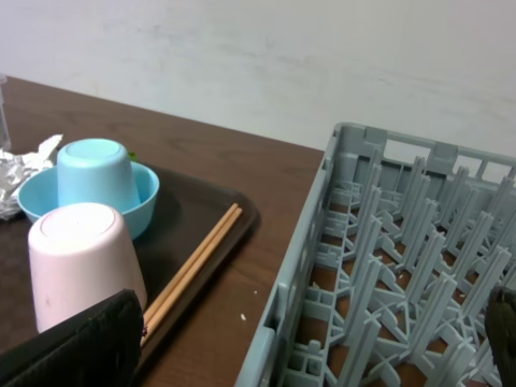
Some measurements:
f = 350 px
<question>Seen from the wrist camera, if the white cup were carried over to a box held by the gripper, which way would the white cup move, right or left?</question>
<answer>right</answer>
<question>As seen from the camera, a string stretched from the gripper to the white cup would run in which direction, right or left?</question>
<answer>left</answer>
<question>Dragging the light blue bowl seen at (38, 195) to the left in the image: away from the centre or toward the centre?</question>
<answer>away from the centre</answer>
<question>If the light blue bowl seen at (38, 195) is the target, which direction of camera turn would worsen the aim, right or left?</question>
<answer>right</answer>
